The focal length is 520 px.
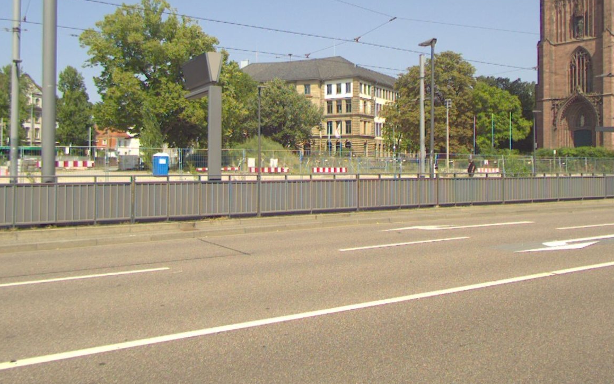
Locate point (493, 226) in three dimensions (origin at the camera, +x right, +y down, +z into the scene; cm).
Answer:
(399, 69, 1148)

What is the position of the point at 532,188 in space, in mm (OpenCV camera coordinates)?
(7433, -140, 17544)

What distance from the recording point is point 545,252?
825 cm

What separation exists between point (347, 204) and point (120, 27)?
55380 mm

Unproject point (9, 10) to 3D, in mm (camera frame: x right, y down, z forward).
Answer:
(-10693, -6234, 17934)

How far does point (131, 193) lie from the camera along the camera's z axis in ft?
34.4

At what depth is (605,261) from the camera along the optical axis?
7.37 meters

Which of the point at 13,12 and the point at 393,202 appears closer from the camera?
the point at 393,202

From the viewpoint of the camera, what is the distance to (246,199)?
11826 mm

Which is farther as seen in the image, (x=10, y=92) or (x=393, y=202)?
(x=10, y=92)

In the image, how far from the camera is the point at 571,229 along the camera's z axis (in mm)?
10903

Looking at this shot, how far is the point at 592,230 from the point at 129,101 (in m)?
55.4

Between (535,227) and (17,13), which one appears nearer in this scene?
(535,227)

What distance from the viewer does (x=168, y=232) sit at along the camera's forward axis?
33.7 feet

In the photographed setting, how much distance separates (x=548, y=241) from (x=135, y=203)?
7749mm

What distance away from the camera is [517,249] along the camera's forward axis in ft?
27.4

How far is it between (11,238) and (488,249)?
800 centimetres

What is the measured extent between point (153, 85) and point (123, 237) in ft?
195

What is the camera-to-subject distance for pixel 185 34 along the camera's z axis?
2485 inches

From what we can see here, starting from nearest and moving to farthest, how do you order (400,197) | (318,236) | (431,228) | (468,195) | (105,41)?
(318,236) → (431,228) → (400,197) → (468,195) → (105,41)

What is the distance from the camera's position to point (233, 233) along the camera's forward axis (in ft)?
34.5

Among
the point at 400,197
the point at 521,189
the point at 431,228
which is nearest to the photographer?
the point at 431,228

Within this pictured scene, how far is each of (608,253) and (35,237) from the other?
30.8 ft
